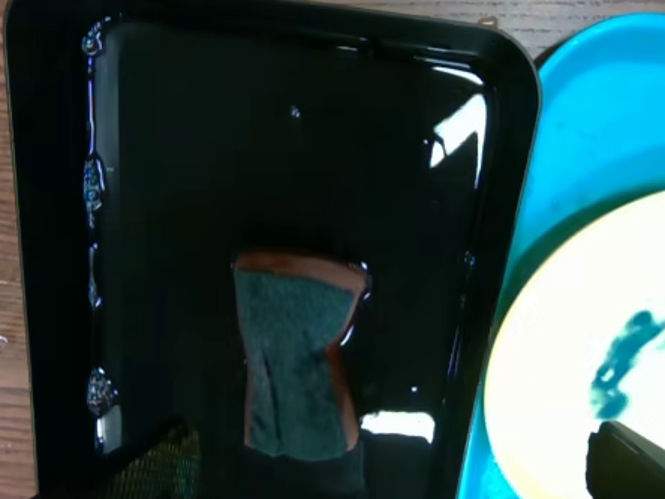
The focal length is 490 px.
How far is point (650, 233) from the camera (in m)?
0.21
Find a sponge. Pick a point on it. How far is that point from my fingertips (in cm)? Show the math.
Where the fingertips would meet: pixel (391, 443), depth ≈ 9.5 cm
Sponge: pixel (300, 367), depth ≈ 21.3 cm
Forward = object depth - fingertip depth = 21.3 - 9.5 = 11.8 cm
Right of the fingertips ≈ -4.1 cm
Down from the fingertips ≈ 0.9 cm
Distance = √(forward² + right² + down²) = √(11.8² + (-4.1)² + 0.9²) = 12.5 cm
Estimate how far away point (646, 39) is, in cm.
19.3
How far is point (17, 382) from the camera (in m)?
0.25
